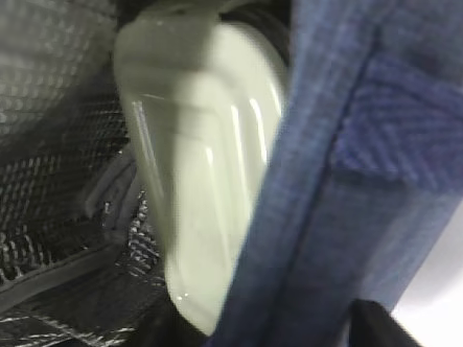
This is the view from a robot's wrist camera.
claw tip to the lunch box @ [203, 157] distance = 7.0 cm.
